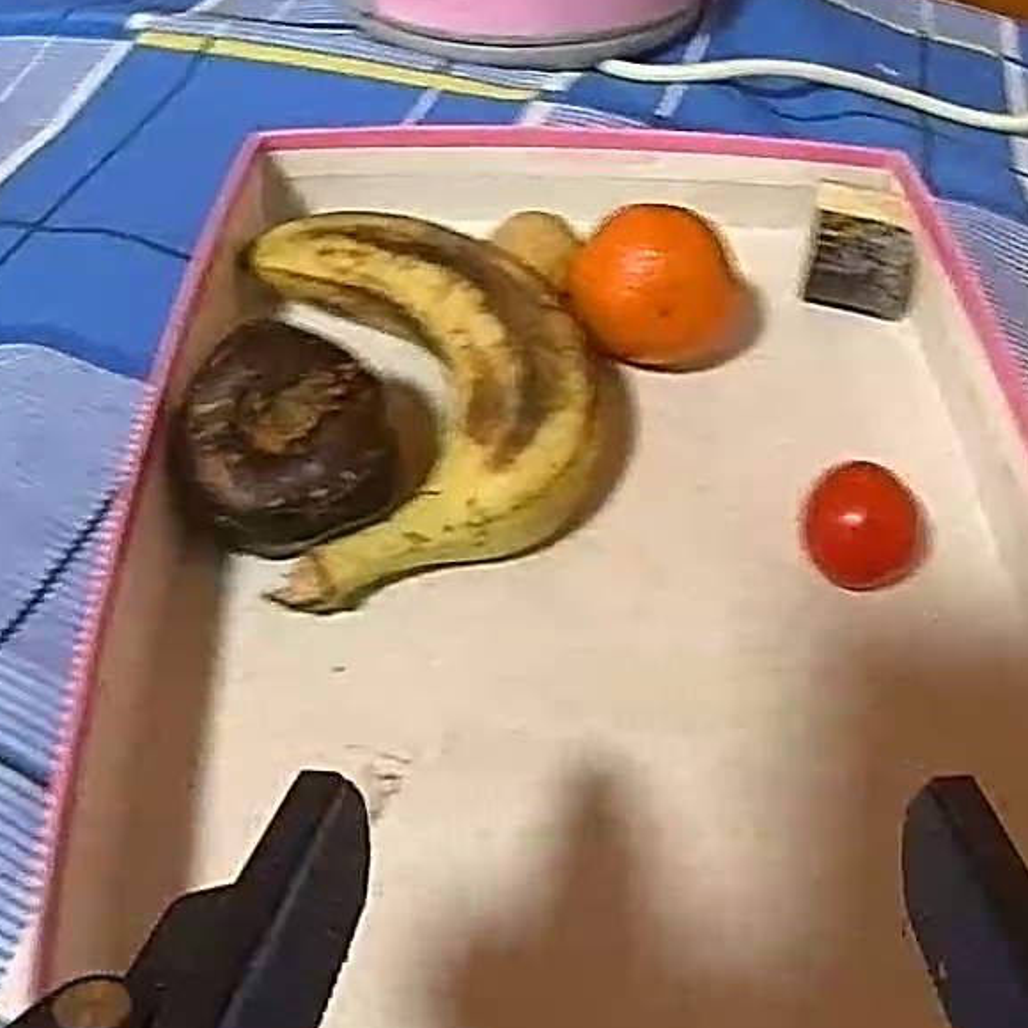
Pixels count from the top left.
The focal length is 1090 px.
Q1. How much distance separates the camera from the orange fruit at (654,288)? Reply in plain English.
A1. From where the picture was taken, the orange fruit at (654,288) is about 9.6 inches away.

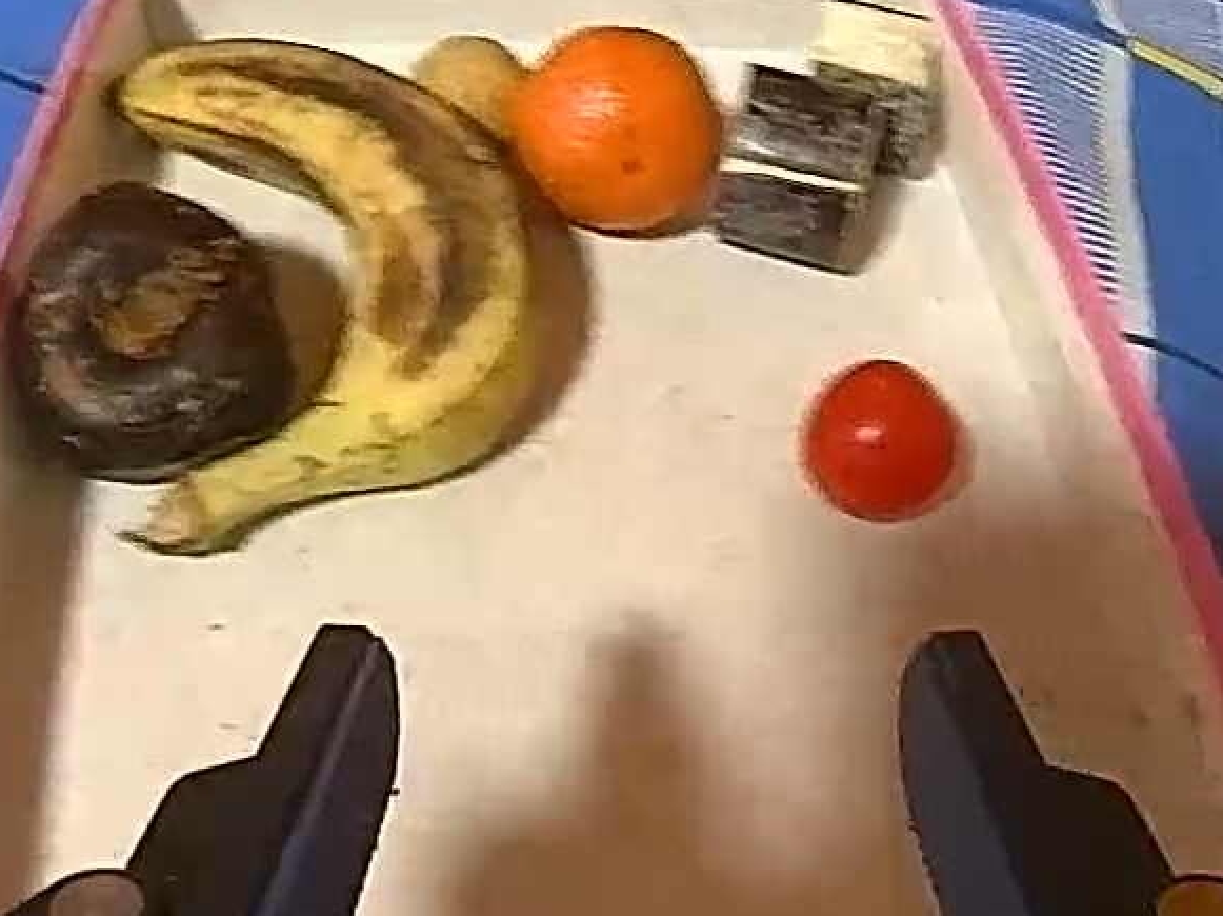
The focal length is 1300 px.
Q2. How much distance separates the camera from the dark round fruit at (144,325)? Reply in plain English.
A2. From where the picture was taken, the dark round fruit at (144,325) is about 7.7 inches away.

